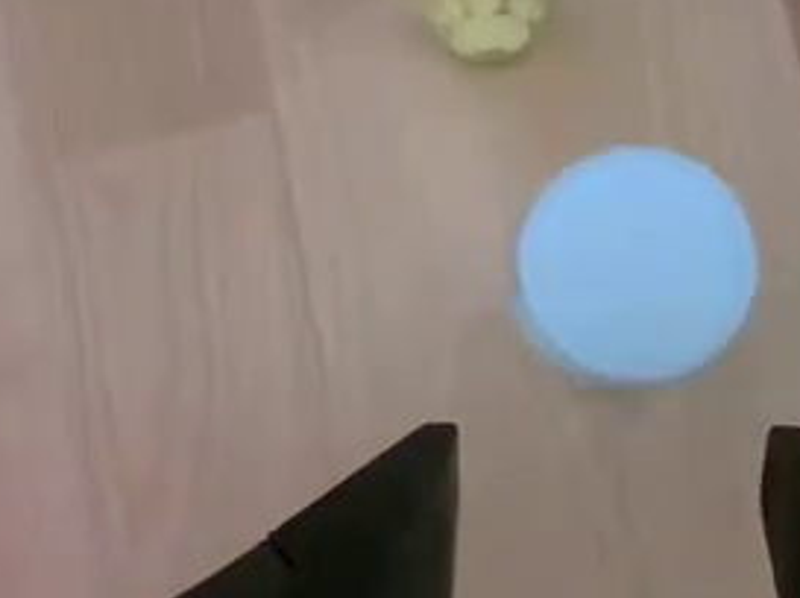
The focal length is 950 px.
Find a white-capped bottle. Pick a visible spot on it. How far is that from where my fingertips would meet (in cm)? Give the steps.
Where the fingertips would meet: at (612, 483), depth ≈ 11.0 cm
White-capped bottle: at (634, 265), depth ≈ 10.3 cm
Forward = object depth - fingertip depth = 10.3 - 11.0 = -0.7 cm
Right of the fingertips ≈ 0.2 cm
Down from the fingertips ≈ -2.5 cm
Total distance = √(forward² + right² + down²) = √((-0.7)² + 0.2² + (-2.5)²) = 2.6 cm
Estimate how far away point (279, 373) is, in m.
0.167
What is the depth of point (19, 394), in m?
0.169
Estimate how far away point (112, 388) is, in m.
0.169
